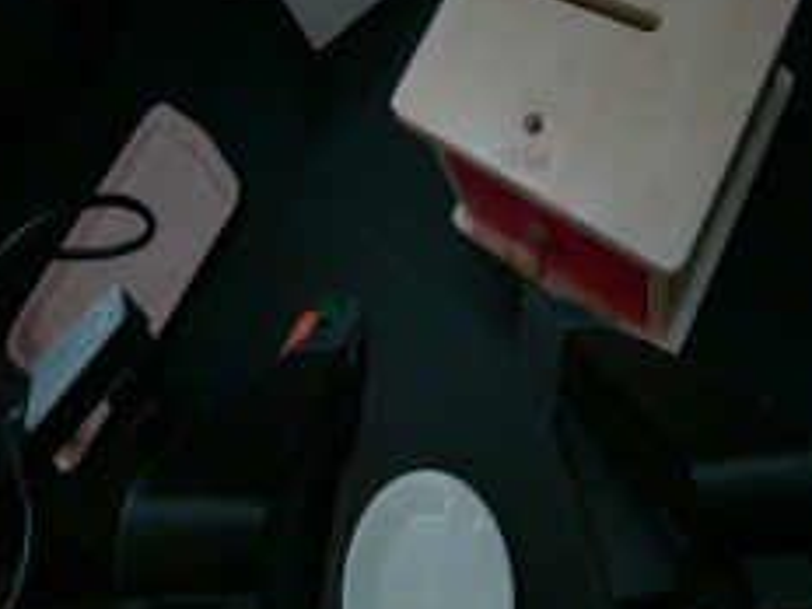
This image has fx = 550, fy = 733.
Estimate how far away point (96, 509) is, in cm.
42.7
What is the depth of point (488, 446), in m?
0.32
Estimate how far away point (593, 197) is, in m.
0.22
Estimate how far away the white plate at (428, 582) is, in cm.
31.4
